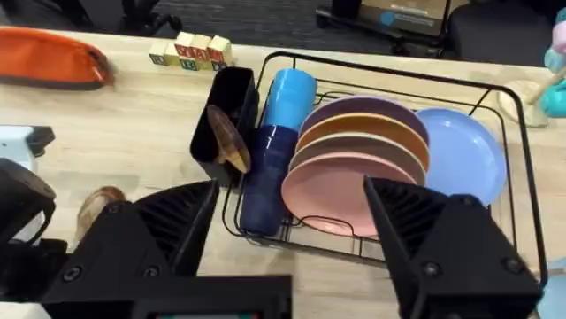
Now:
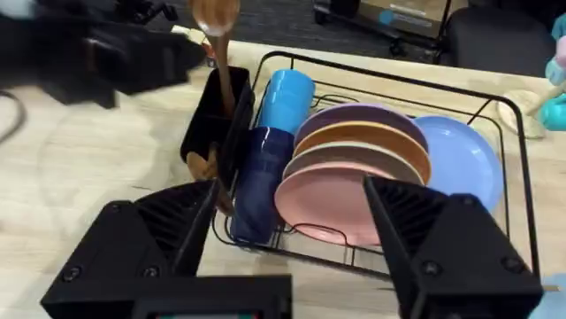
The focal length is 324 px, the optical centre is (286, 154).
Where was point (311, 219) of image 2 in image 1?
[318, 211]
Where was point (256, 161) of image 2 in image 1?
[263, 157]
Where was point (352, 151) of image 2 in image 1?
[355, 142]
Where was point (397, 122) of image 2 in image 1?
[397, 113]
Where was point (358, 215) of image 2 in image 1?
[363, 206]
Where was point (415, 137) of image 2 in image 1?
[415, 128]
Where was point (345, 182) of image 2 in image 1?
[349, 173]
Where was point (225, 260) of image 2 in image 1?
[236, 253]
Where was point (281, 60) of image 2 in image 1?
[284, 60]
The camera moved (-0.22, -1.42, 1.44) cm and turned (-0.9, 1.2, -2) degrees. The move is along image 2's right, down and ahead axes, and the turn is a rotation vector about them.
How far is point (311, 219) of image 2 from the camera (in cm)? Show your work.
Match in image 1: (318, 211)
Lens distortion: small
Without the rotation = (318, 211) rotated by (0.9, -1.2, 2) degrees = (309, 207)
Disparity in y = 207 - 219 = -12 px
Pixels from centre = 207 - 154 = 53 px
Depth = (focal length × move down - pixels from centre × move ahead) / disparity = (324 × (-1.42) - 53 × 1.44) / (-12) = (-460.08 - 76.32) / (-12) = -536.4 / (-12) = 44.7 cm
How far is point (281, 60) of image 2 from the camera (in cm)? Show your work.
Match in image 1: (284, 60)
Lens distortion: small
Without the rotation = (284, 60) rotated by (0.9, -1.2, 2) degrees = (281, 54)
Disparity in y = 54 - 60 = -6 px, too small to triangulate
Depth ≈ 61.5 cm
